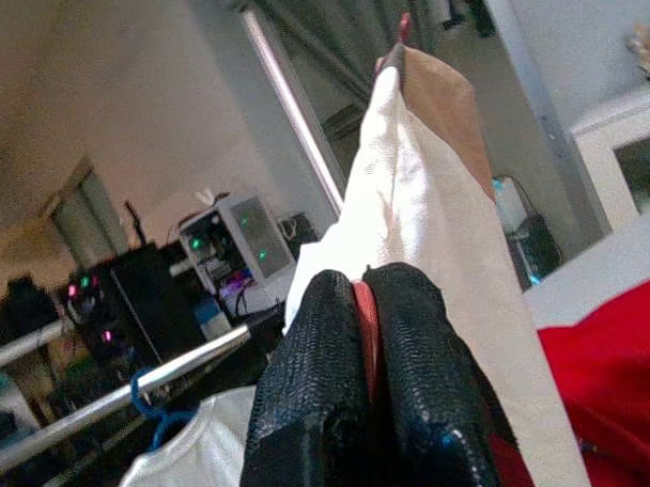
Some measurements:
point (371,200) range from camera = 17 cm
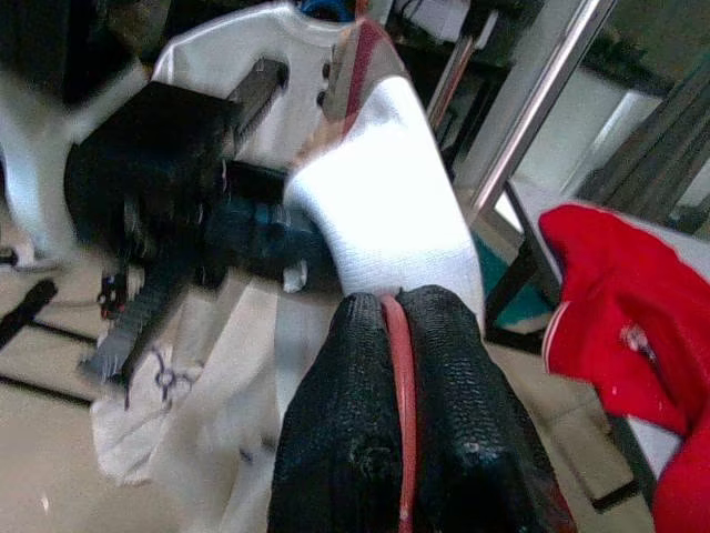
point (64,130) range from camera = 12 cm
